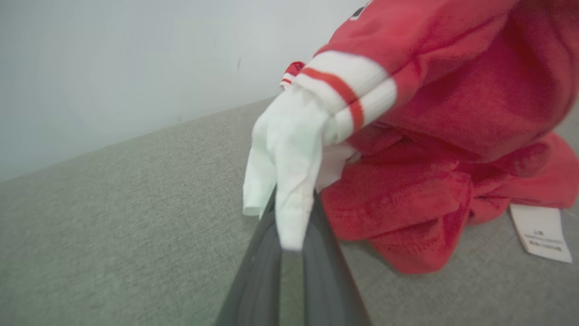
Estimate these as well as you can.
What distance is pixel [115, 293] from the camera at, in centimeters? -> 9.5
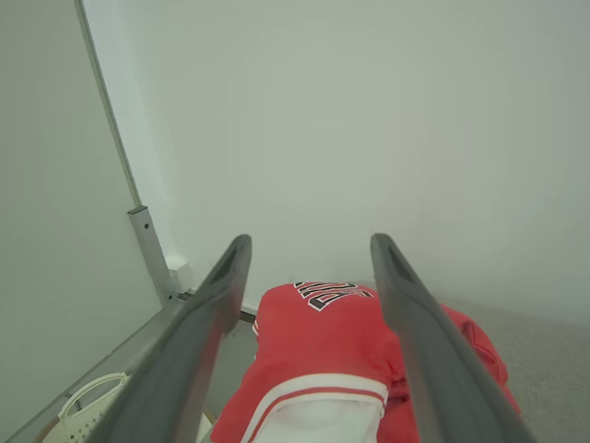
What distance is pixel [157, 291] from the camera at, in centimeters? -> 78.8
